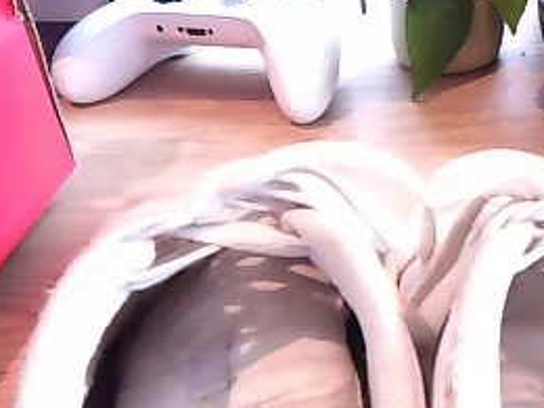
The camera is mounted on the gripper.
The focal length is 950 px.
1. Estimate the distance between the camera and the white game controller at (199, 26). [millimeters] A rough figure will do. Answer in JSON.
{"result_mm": 505}
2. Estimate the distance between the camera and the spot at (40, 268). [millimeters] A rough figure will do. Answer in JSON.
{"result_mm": 404}
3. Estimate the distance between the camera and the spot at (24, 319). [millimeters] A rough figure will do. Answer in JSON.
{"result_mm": 373}
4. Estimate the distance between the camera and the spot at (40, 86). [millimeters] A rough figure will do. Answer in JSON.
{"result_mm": 398}
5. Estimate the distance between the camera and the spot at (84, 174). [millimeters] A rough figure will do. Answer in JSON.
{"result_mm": 474}
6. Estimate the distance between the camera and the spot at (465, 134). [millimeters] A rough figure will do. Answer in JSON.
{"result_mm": 460}
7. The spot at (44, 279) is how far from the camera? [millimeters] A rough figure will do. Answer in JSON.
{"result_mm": 396}
